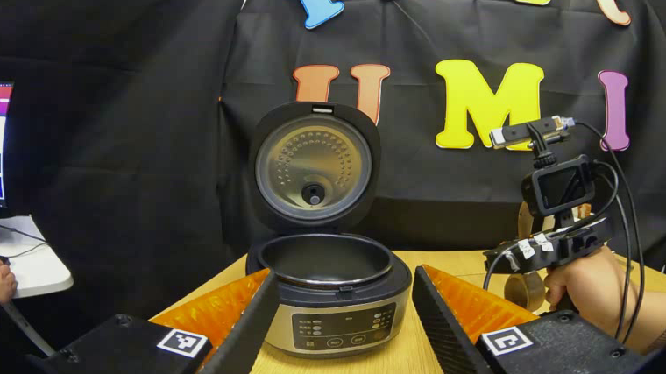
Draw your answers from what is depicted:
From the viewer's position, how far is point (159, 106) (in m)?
0.70

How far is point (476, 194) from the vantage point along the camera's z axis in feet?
2.19

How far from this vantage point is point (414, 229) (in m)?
0.75

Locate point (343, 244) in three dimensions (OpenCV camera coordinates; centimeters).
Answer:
(1.5, 10.4, 43.1)

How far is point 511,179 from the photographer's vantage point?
0.63m

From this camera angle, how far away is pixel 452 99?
654 mm

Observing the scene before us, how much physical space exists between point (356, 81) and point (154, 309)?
109.7cm

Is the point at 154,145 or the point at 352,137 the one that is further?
the point at 154,145

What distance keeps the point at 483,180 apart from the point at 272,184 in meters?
0.54

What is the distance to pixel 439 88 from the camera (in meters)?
0.67

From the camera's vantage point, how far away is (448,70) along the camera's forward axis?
0.65m

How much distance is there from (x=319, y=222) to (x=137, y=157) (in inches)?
24.64

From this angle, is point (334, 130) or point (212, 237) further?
point (212, 237)

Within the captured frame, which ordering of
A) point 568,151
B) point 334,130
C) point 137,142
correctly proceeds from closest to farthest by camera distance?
point 334,130 < point 568,151 < point 137,142

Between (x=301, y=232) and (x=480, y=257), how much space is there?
1.694 ft

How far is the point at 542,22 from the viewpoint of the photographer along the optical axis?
0.50 metres

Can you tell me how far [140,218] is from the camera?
70.1 centimetres

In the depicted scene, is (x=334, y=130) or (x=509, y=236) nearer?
(x=334, y=130)

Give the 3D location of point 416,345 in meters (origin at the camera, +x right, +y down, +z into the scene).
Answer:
(0.113, 0.264, 0.325)

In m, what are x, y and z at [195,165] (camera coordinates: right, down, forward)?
(-0.446, -0.066, 0.821)

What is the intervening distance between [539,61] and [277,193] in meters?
0.77

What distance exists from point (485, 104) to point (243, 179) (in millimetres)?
774

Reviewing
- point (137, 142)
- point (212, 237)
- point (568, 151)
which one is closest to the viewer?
point (568, 151)
